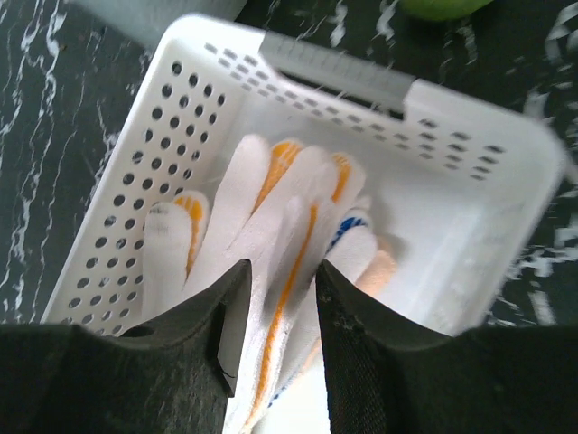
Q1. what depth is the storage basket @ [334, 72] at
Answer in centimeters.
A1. 16.0 cm.

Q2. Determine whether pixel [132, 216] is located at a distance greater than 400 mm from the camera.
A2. No.

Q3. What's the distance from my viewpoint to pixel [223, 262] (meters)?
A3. 0.216 m.

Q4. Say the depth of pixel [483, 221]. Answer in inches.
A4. 8.1 in.

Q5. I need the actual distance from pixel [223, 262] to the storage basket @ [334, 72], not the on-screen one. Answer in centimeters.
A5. 12.4 cm.

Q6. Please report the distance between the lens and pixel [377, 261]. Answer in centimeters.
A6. 20.3 cm.

